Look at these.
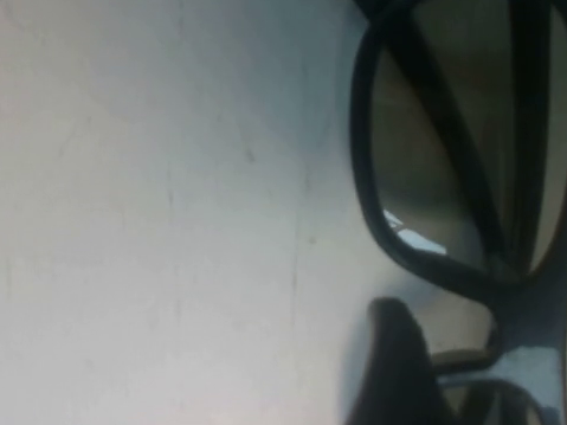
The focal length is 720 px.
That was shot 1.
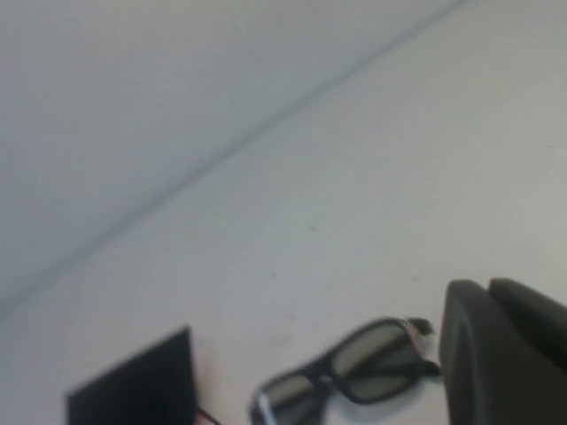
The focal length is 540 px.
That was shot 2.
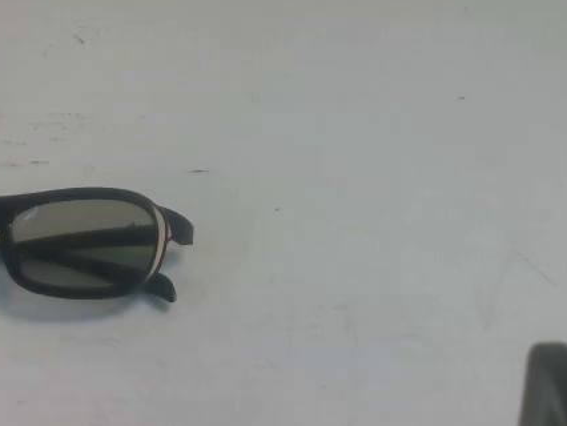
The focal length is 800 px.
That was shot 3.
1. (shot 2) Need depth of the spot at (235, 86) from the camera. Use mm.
703
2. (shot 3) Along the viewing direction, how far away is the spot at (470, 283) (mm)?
326
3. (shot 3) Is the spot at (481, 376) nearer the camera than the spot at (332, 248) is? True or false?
True
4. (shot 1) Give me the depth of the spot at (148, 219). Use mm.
159
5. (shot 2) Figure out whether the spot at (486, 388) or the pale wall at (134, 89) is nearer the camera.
spot at (486, 388)
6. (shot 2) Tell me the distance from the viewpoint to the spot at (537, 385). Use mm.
75
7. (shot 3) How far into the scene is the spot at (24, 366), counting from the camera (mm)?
300
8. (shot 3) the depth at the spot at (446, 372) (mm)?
293
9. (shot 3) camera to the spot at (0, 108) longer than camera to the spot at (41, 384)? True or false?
True
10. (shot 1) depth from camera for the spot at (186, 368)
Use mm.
166
